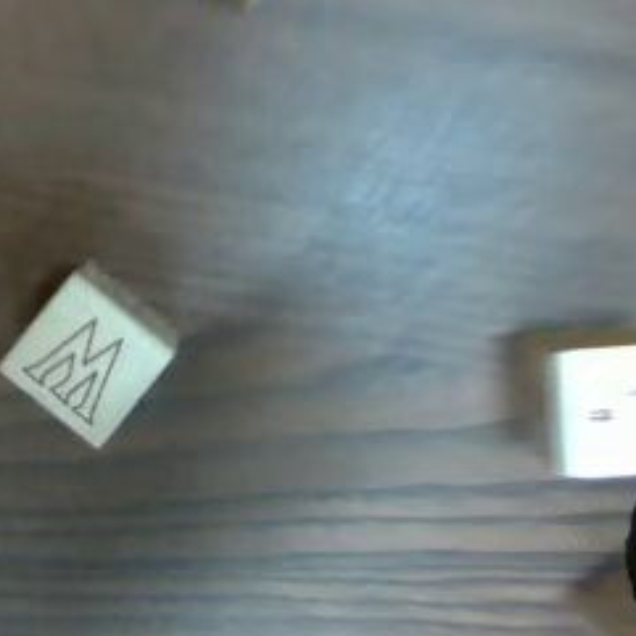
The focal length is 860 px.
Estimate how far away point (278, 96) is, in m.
0.228
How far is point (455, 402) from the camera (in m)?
0.229
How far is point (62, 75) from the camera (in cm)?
22.8
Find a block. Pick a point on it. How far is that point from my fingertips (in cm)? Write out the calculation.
Where the fingertips would meet: at (193, 506), depth ≈ 9.5 cm
Block: at (88, 357), depth ≈ 19.8 cm
Ahead = object depth − fingertip depth = 19.8 − 9.5 = 10.3 cm
Right of the fingertips ≈ -2.5 cm
Down from the fingertips ≈ 0.2 cm
Total distance = √(ahead² + right² + down²) = √(10.3² + (-2.5)² + 0.2²) = 10.6 cm
